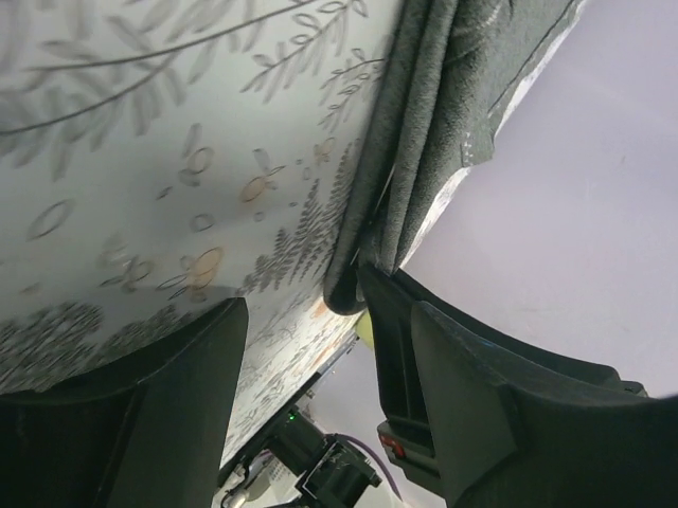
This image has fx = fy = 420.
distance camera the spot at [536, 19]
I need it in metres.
0.274 meters
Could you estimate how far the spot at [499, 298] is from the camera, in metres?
0.663 meters
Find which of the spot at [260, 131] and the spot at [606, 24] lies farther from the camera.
the spot at [606, 24]
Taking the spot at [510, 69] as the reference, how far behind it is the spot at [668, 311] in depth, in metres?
0.253 meters
